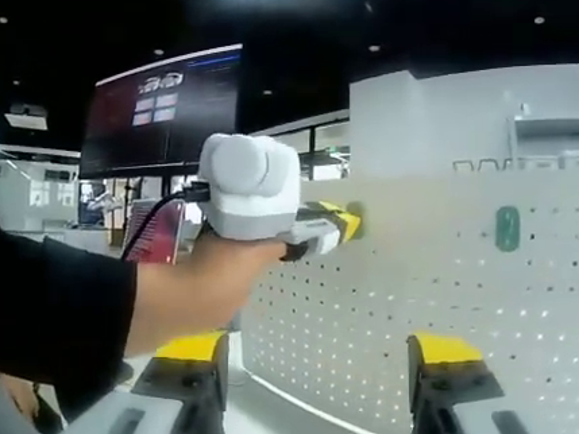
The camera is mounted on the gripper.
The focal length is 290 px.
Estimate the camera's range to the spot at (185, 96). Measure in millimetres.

687 mm

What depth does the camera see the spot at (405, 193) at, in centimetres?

29.8 cm

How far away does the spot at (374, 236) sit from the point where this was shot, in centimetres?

32.5 cm

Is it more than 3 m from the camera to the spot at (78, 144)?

yes

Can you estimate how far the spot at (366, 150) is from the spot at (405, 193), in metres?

2.827 m

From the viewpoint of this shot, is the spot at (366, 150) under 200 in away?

yes

